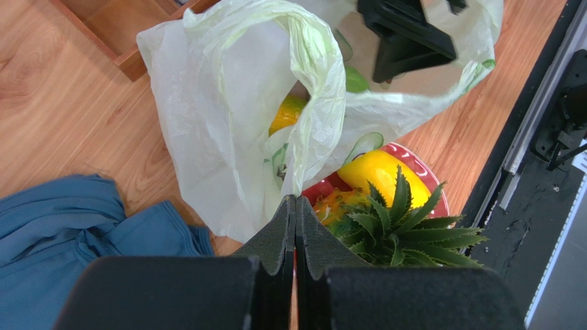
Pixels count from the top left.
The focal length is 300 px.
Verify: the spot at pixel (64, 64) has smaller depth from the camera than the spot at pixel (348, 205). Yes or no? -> No
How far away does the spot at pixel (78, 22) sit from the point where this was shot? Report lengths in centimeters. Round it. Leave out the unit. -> 30
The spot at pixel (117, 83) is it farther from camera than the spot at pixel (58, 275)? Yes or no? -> Yes
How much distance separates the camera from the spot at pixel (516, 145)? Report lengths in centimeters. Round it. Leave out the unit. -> 45
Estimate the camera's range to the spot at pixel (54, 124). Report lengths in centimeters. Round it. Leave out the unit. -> 33
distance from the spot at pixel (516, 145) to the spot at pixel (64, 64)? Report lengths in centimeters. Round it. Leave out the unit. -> 61
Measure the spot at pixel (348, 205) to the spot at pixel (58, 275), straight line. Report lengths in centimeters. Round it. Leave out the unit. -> 27
